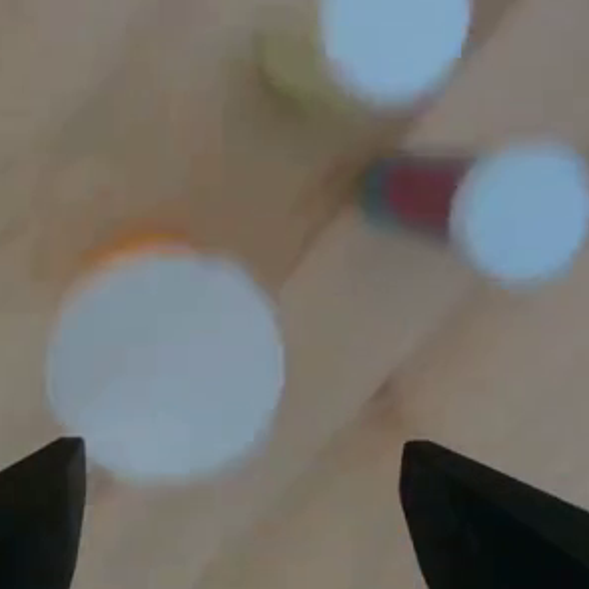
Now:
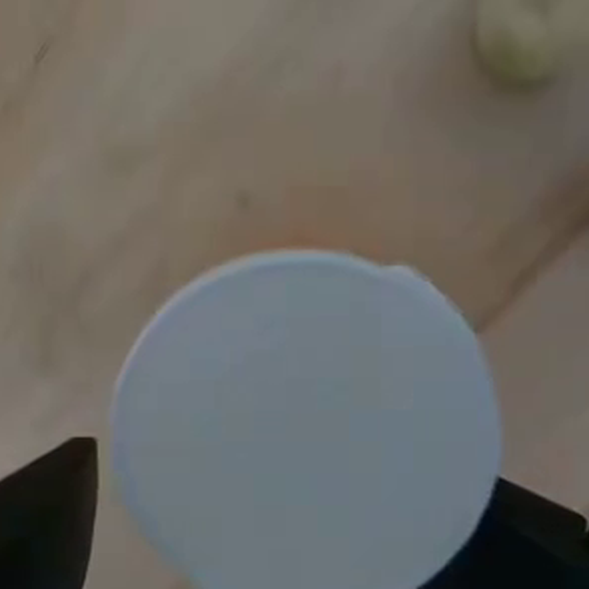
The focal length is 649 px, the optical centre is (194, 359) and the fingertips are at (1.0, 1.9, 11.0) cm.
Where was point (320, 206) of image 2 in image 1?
[157, 195]
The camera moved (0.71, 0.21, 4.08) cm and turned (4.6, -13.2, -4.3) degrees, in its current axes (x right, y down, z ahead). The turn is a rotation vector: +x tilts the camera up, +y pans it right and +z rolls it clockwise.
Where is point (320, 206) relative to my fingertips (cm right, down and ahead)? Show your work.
Same point in image 1: (157, 195)
Lens distortion: small
Without the rotation = (157, 195) rotated by (-4.6, 13.2, 4.3) degrees = (318, 251)
Parallax in y = 251 - 206 = 45 px
Pixels from centre = 251 - 359 = -108 px
Depth = (focal length × move down - pixels from centre × move ahead) / parallax = (649 × 0.21 - (-108) × 4.08) / 45 = (136.29 - (-440.64)) / 45 = 576.93 / 45 = 12.8 cm
Right of the camera = (x - centre x) × depth / focal length = (320 - 194) × 12.8 / 649 = 2.5 cm
Down from the camera = (y - centre y) × depth / focal length = (206 - 359) × 12.8 / 649 = -3.0 cm
Offset = (right, down, depth) - fingertips = (2.5, -3.0, 12.8) - (1.0, 1.9, 11.0) = (1.5, -4.9, 1.8) cm
If I closed now, would that point be between the fingertips? no
